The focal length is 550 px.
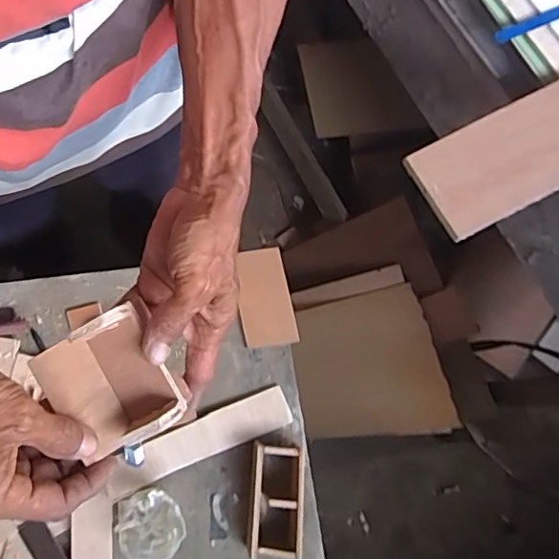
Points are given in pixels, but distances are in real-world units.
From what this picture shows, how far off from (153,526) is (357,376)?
1.922 feet

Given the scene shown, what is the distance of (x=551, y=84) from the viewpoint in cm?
57.4

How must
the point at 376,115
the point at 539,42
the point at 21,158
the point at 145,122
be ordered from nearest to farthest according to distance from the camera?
1. the point at 21,158
2. the point at 145,122
3. the point at 539,42
4. the point at 376,115

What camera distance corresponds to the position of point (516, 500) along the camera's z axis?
1290mm

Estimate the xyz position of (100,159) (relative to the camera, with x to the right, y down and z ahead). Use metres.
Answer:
(-0.180, -0.121, 0.515)

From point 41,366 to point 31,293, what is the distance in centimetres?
30.9

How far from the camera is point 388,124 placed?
117.6cm

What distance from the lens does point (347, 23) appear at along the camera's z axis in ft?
3.788

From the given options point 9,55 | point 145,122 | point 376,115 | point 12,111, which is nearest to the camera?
point 9,55

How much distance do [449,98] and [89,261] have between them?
747mm

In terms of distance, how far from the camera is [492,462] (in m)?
1.316

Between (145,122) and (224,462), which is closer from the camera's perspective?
(145,122)

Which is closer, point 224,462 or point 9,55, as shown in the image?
point 9,55

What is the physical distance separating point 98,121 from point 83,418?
0.241m

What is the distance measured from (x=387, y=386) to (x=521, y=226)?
0.451m

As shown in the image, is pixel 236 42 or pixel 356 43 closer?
pixel 236 42

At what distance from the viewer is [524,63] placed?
0.585 metres

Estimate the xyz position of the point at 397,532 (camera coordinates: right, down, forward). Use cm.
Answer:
(21.7, 50.5, 121.1)

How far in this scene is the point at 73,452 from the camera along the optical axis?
322mm

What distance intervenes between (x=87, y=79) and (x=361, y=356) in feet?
2.748

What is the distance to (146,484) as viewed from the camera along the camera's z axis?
58.7cm

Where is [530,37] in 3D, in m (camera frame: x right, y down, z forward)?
(0.231, -0.235, 0.577)

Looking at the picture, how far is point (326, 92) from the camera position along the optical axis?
1203mm
